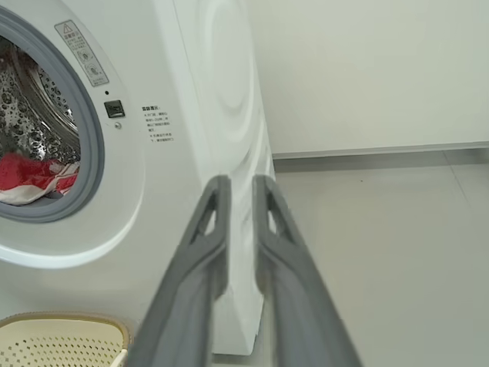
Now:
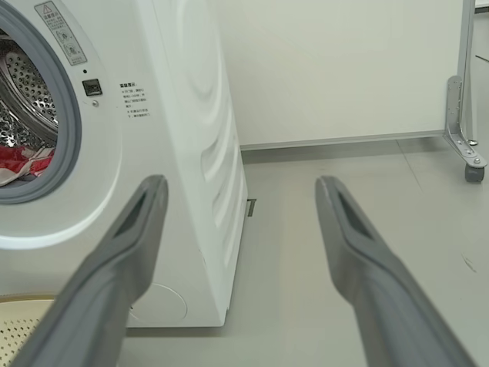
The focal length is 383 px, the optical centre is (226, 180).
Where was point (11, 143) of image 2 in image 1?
[42, 153]
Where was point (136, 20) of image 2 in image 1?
[159, 39]
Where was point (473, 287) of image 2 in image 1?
out of view
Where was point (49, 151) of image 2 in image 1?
[75, 168]
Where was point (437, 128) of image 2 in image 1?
[488, 139]
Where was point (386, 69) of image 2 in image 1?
[432, 75]
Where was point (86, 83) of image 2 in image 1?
[108, 105]
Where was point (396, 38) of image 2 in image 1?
[444, 41]
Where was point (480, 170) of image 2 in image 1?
out of view
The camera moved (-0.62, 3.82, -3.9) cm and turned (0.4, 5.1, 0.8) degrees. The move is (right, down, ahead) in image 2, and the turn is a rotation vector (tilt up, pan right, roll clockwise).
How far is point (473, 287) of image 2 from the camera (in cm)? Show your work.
In image 1: out of view, so can't triangulate
Estimated depth ≈ 72.5 cm
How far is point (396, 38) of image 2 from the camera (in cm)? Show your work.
In image 1: (444, 41)
Lens distortion: small
Without the rotation = (444, 41) rotated by (-0.4, -5.1, -0.8) degrees = (399, 47)
Parallax in y = 47 - 38 = 9 px, too small to triangulate
Estimated depth ≈ 101.0 cm
